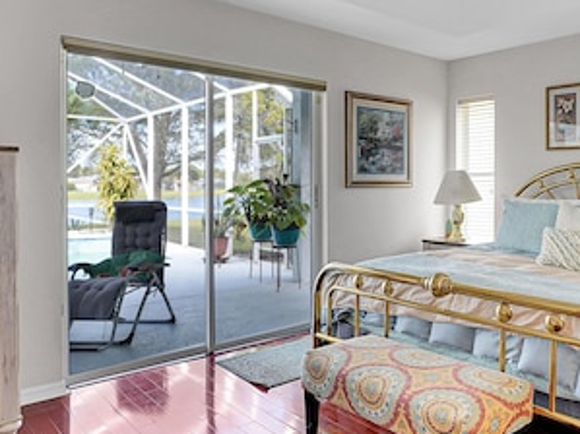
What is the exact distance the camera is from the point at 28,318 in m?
3.57

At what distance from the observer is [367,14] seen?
13.4ft

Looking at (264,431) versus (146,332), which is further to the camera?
(146,332)

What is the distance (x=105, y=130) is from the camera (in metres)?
3.88

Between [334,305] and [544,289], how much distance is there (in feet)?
4.64

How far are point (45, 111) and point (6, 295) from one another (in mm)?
1105

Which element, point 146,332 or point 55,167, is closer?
point 55,167

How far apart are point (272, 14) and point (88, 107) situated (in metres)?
1.49

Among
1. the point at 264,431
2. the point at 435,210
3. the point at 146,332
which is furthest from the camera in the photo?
the point at 435,210

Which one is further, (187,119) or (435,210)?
(435,210)

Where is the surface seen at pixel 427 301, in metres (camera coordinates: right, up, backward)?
(0.73, -0.44, -2.88)

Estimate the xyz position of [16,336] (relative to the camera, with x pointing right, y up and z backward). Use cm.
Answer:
(-128, -56, -309)

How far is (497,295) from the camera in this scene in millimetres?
2367

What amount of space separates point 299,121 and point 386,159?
3.12ft

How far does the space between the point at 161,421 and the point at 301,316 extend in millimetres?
1856

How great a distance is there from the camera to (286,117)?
4660 mm

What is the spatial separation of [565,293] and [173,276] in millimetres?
2767

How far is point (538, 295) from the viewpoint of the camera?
2.45 metres

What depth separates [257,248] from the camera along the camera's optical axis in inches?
181

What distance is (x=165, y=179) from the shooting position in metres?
4.17

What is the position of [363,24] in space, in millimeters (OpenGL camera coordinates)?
(603, 1560, -4379)

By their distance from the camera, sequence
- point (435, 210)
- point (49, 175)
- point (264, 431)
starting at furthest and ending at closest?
point (435, 210)
point (49, 175)
point (264, 431)

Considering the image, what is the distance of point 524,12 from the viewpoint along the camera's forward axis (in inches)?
153
